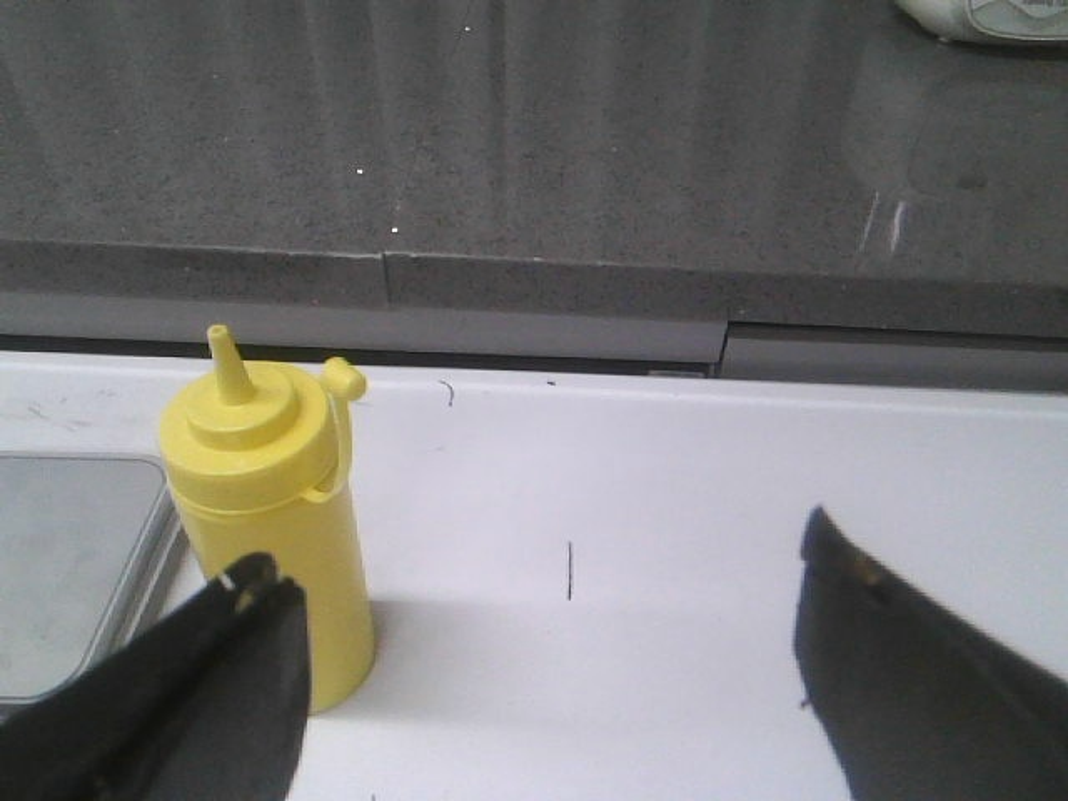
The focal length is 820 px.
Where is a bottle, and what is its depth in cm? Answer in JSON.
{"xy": [271, 509], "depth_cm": 28.5}
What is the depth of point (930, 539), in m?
0.465
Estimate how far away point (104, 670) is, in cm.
8.2
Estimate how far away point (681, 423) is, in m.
0.533
